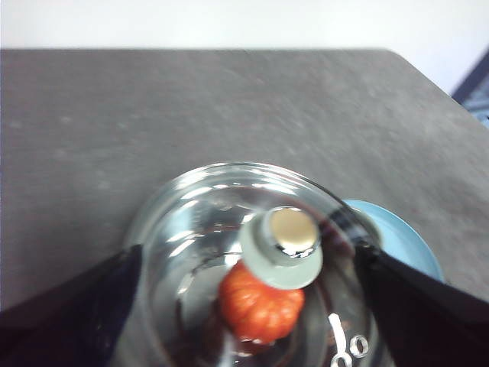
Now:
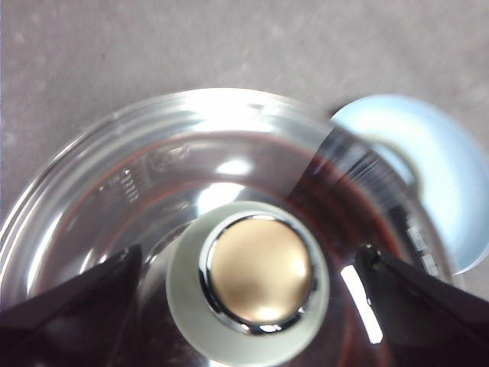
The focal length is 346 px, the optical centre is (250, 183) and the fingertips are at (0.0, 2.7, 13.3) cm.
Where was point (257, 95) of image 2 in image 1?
[288, 172]
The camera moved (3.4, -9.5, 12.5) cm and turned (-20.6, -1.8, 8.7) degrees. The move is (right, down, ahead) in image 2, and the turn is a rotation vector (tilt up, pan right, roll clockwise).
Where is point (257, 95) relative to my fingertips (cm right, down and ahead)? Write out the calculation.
Same point in image 1: (288, 172)
Lens distortion: small
Without the rotation = (288, 172) rotated by (20.6, 1.8, -8.7) degrees = (290, 33)
Parallax in y = 33 − 95 = -62 px
Pixels from centre = 33 − 183 = -150 px
Depth = (focal length × move down − pixels from centre × move ahead) / parallax = (346 × (-9.5) − (-150) × 12.5) / (-62) = (-3287 − (-1875)) / (-62) = -1412 / (-62) = 22.8 cm
Right of the camera = (x − centre x) × depth / focal length = (257 − 250) × 22.8 / 346 = 0.5 cm
Down from the camera = (y − centre y) × depth / focal length = (95 − 183) × 22.8 / 346 = -5.8 cm
Offset = (right, down, depth) − fingertips = (0.5, -5.8, 22.8) − (0.0, 2.7, 13.3) = (0.5, -8.5, 9.5) cm
Between the fingers? no
